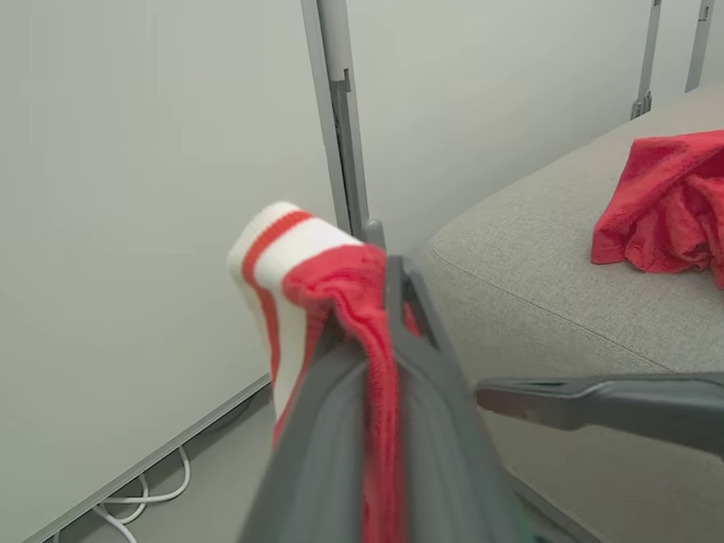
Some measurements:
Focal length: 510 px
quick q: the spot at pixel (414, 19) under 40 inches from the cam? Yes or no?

yes

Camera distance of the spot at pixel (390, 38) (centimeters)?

The spot at pixel (390, 38) sits about 75.9 centimeters away.

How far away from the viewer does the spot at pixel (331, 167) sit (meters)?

I'd estimate 0.775 meters.

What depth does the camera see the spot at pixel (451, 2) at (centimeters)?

The depth is 80.1 centimeters.

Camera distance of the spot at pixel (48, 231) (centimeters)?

The depth is 54.7 centimeters.

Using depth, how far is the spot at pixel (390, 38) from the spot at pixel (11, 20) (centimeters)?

Around 49.1 centimeters.

